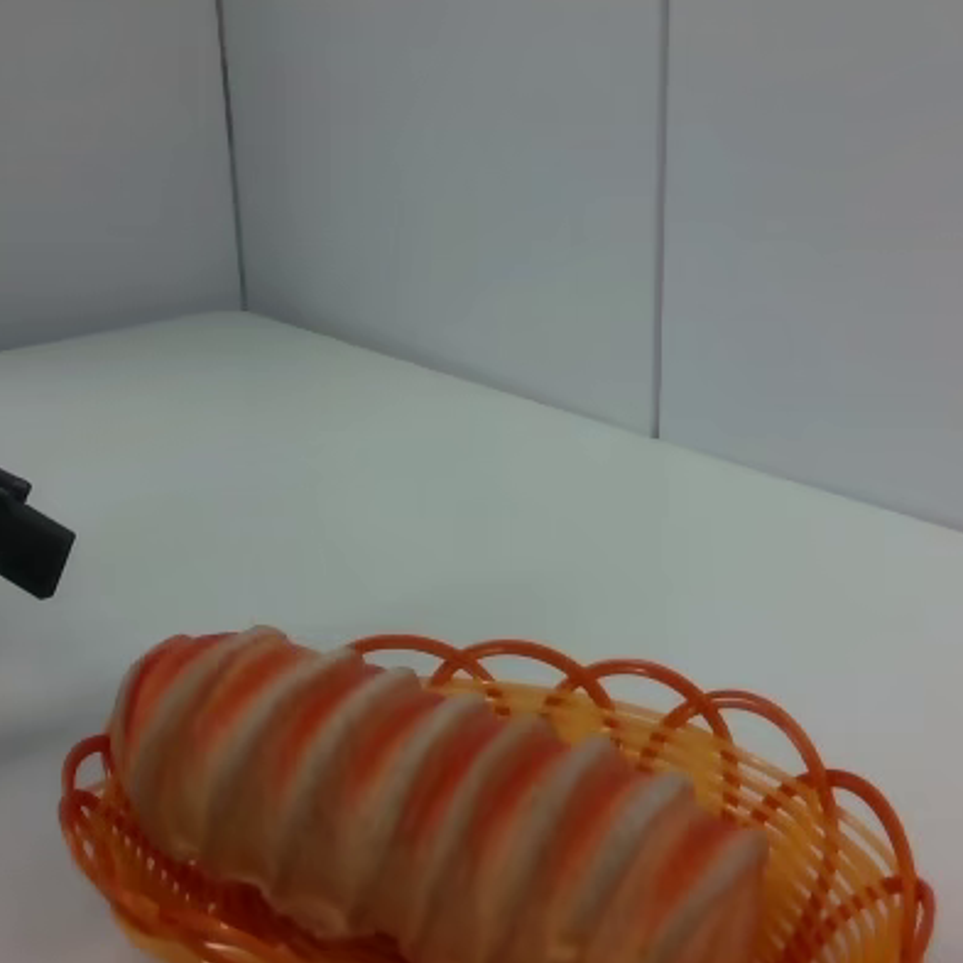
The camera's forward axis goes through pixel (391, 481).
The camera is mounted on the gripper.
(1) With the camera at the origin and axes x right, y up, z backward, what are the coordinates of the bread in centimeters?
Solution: (-0.1, -6.8, -31.0)
